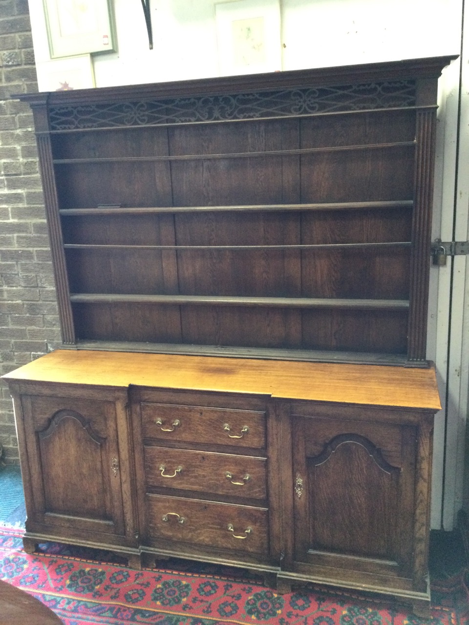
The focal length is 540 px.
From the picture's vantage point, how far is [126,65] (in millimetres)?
2436

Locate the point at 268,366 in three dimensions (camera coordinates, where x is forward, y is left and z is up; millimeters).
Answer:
(2277, -146, -228)

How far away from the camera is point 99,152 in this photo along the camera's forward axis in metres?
2.49

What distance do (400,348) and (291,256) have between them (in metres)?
0.61

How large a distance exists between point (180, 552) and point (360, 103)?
196cm

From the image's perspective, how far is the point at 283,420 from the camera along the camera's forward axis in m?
2.00

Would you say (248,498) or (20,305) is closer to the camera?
(248,498)

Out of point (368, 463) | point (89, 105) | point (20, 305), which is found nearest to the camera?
point (368, 463)

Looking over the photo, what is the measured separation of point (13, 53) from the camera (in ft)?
8.63

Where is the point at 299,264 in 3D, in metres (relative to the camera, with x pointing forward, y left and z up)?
(2.35, -0.28, 0.21)

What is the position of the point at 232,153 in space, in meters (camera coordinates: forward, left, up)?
(2.33, 0.01, 0.69)

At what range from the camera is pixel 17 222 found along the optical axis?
2807 mm

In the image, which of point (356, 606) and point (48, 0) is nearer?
point (356, 606)

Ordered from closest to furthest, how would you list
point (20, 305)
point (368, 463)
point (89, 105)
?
point (368, 463) → point (89, 105) → point (20, 305)

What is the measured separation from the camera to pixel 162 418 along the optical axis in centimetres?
216

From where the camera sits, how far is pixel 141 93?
2.24m

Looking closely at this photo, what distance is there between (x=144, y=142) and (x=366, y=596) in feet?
6.90

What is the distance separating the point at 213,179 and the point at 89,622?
1838 mm

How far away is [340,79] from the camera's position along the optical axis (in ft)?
6.72

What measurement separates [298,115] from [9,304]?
1.83 m

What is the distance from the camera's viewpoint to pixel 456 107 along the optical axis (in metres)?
2.12

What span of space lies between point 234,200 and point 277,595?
1631 mm
